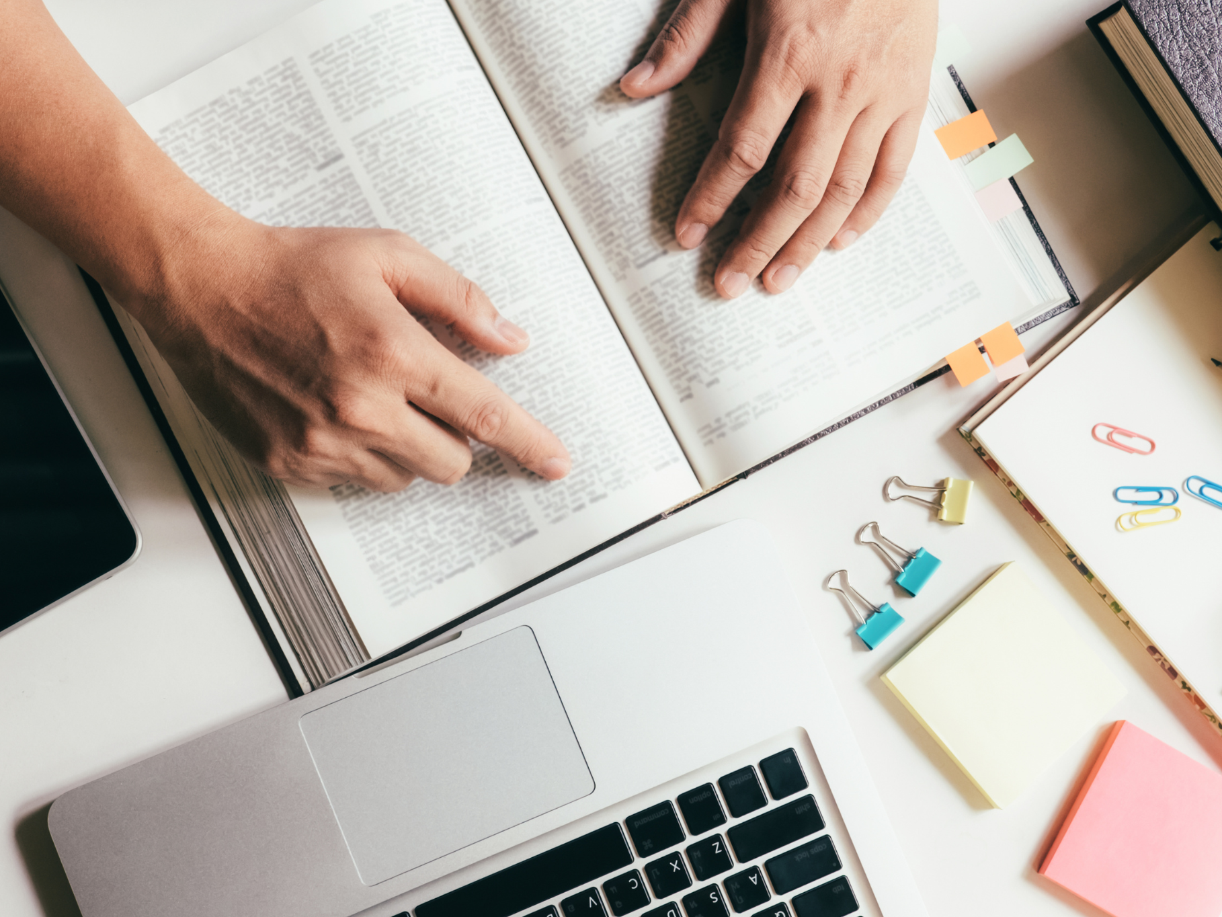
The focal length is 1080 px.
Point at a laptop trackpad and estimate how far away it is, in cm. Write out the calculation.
Pixel: (446, 754)
Edge pixels: (333, 804), (563, 704)
Apparent span = √((563 - 333)² + (804 - 704)²) = 251 px
Physical span ≈ 10.4 cm
Distance = focal length × physical span / apparent span = 1080 × 10.4 / 251 = 44.7 cm
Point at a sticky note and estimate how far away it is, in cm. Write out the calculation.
Pixel: (1003, 686)
Edge pixels: (974, 592), (1032, 779)
Apparent span = √((1032 - 974)² + (779 - 592)²) = 196 px
Physical span ≈ 8.6 cm
Distance = focal length × physical span / apparent span = 1080 × 8.6 / 196 = 47.4 cm
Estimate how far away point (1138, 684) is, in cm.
49.4
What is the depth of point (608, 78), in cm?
45.0
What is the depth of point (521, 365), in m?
0.44
